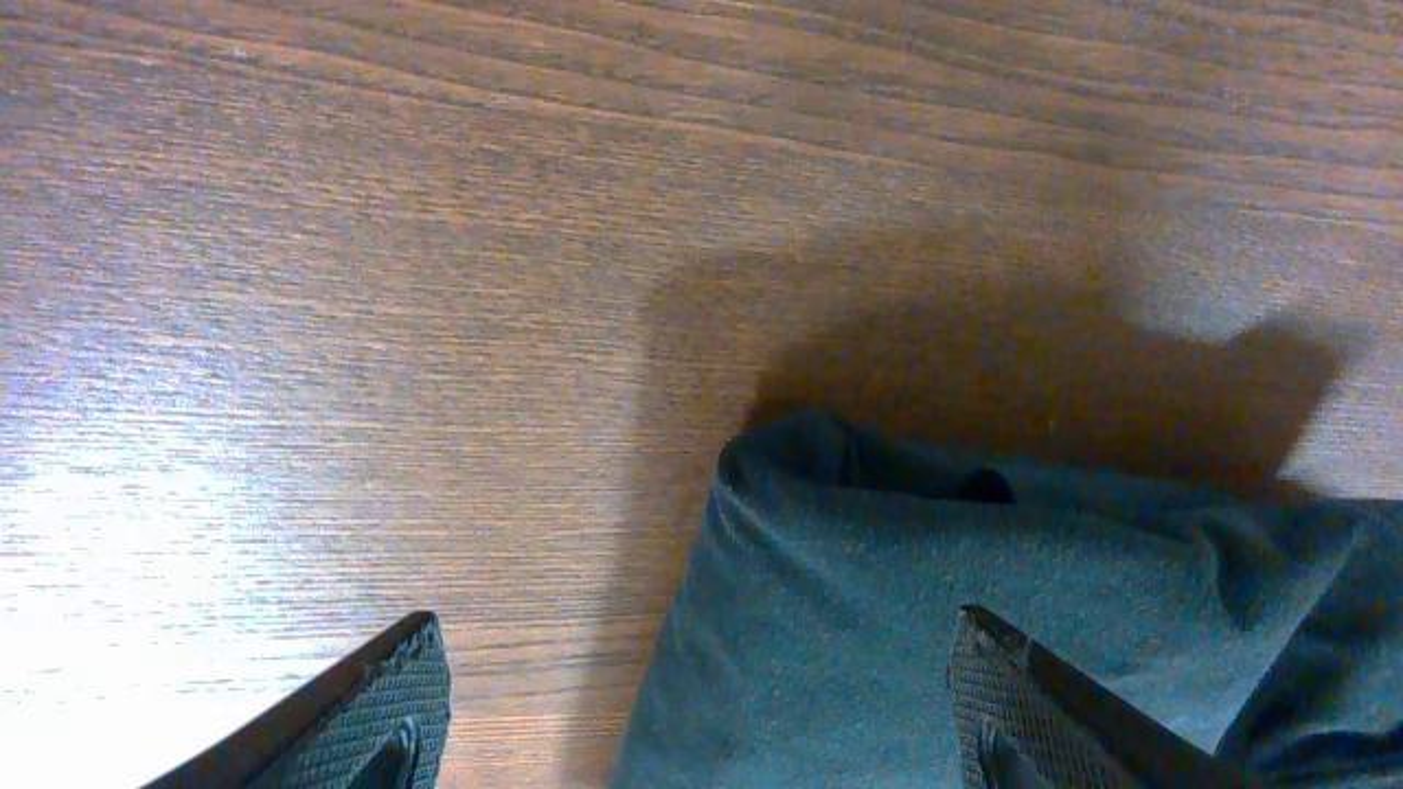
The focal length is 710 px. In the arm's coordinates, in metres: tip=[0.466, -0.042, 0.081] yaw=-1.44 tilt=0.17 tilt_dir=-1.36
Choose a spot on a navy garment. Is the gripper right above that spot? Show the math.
Navy garment: pixel (1215, 601)
Going straight down, the gripper lands at: (636, 373)
Gap right in the image ≈ 0.139 m
Gap up in the image ≈ -0.050 m
Image right, in the arm's axes = (cos(yaw), sin(yaw)) = (cos(-1.44), sin(-1.44)) = (0.130, -0.991)
Image up, in the arm's axes = (-sin(yaw), cos(yaw)) = (0.991, 0.130)
Move = gap right · image right + gap up · image up = 0.139 · (0.130, -0.991) + (-0.050) · (0.991, 0.130) = (-0.031, -0.144) m
Goal = tip + move = (0.466, -0.042) + (-0.031, -0.144) = (0.435, -0.186) m
Distance to move = √((-0.031)² + (-0.144)²) = 0.147 m
Lined up (within 0.02 m)? 0.147 ≥ 0.02, so no
